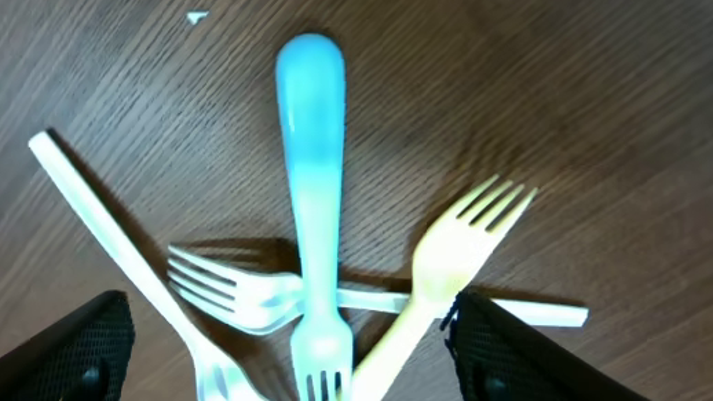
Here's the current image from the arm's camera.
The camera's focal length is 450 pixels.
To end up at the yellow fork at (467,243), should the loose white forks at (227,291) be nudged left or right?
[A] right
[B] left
A
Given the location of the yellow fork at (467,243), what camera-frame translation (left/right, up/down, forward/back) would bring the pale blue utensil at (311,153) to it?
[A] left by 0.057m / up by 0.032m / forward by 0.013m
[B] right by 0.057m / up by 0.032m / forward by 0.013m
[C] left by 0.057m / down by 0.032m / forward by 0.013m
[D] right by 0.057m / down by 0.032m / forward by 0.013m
D
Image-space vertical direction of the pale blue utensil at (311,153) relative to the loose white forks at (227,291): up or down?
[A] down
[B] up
B
